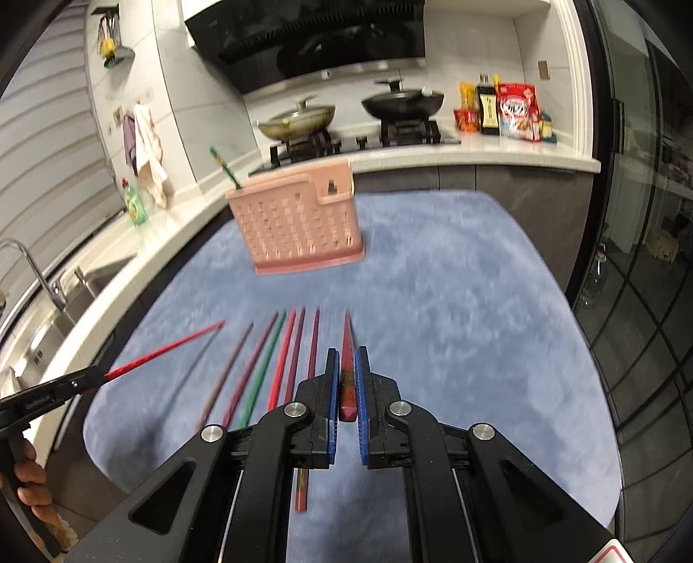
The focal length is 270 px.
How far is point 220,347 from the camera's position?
31.8cm

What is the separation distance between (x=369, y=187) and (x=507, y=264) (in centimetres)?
54.7

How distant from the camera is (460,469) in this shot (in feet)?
0.194

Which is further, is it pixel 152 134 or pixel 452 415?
pixel 152 134

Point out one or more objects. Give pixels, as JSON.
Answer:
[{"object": "dark red chopstick", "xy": [348, 347]}]

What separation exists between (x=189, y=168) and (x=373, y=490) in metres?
1.036

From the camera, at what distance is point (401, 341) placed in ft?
0.922

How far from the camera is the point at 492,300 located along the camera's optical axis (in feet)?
0.975

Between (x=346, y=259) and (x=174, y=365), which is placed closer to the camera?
(x=174, y=365)

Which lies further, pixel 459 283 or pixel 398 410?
pixel 459 283

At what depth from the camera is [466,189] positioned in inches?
29.17

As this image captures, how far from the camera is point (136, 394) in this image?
27.1 centimetres

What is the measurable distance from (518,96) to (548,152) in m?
0.312

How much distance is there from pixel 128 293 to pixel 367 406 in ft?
1.895

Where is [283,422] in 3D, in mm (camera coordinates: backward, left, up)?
(-70, 19, -38)

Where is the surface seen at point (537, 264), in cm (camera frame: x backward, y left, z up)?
(-32.6, -28.0, 4.0)

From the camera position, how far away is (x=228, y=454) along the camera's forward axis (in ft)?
0.197

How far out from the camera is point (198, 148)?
31.11 inches
